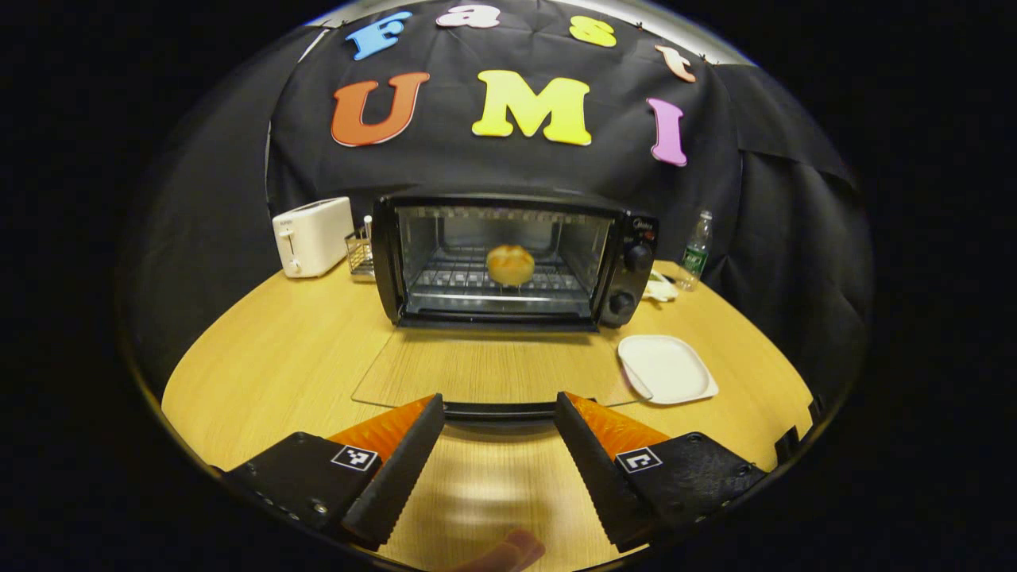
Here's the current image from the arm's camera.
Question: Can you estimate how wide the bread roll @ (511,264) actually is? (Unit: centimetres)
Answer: Something like 6.4 centimetres.

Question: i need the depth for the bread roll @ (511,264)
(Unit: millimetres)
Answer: Approximately 331 millimetres.

